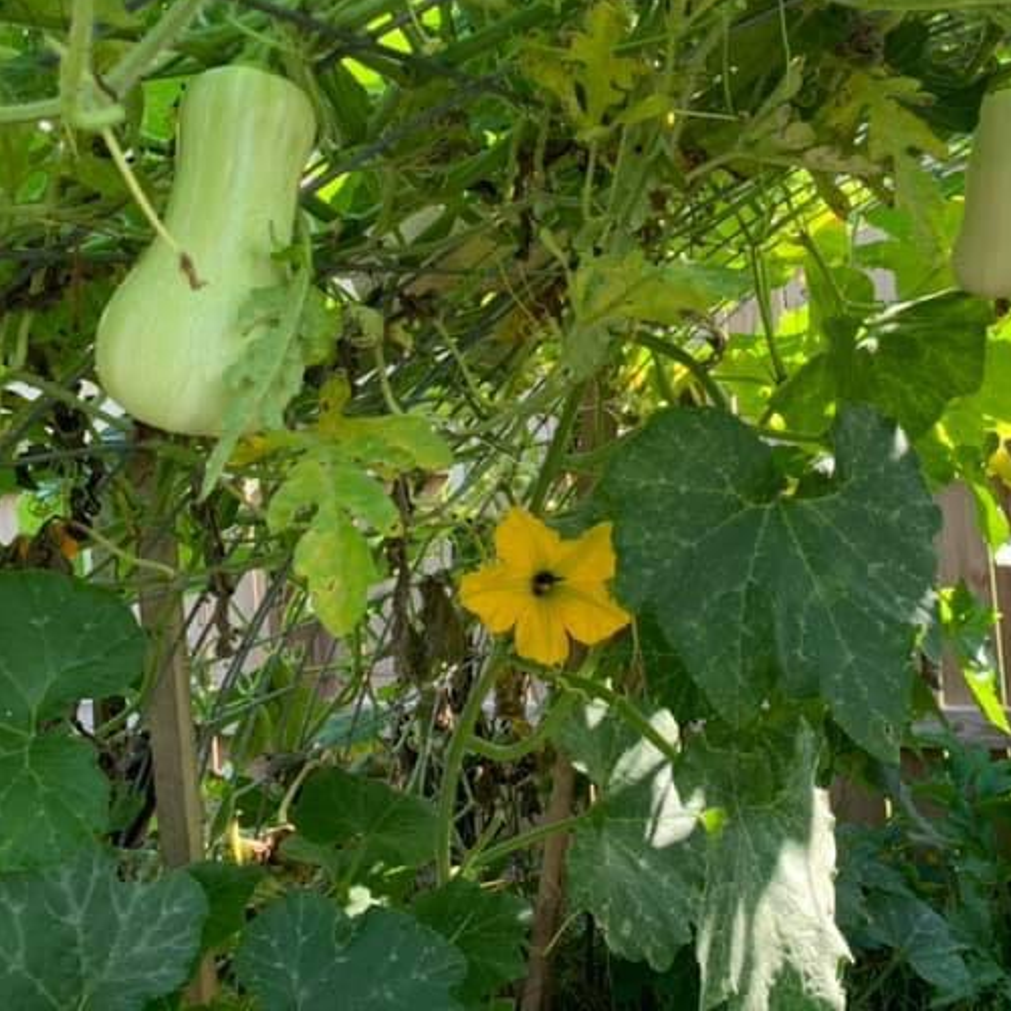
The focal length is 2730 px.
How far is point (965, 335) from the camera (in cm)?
237.6
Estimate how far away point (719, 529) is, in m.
2.060
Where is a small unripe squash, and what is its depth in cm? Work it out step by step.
Location: (218, 251)
Endpoints: (150, 424), (267, 73)
Size in pixels = sqrt((267 - 150)^2 + (424 - 73)^2) = 370 px
Real size: about 21.6 cm
Depth = focal length * real size / size in pixels = 2730 * 21.6 / 370 = 159.4 cm
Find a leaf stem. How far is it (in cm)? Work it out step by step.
Location: (461, 755)
Endpoints: (436, 870), (491, 644)
Size in pixels = sqrt((491 - 436)^2 + (870 - 644)^2) = 233 px
Real size: about 19.2 cm
Depth = focal length * real size / size in pixels = 2730 * 19.2 / 233 = 225.0 cm
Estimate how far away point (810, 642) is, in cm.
197.4
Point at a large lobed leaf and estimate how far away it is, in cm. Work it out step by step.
Location: (779, 564)
Endpoints: (622, 446), (909, 656)
Size in pixels = sqrt((909 - 622)^2 + (656 - 446)^2) = 356 px
Real size: about 26.3 cm
Depth = focal length * real size / size in pixels = 2730 * 26.3 / 356 = 201.7 cm
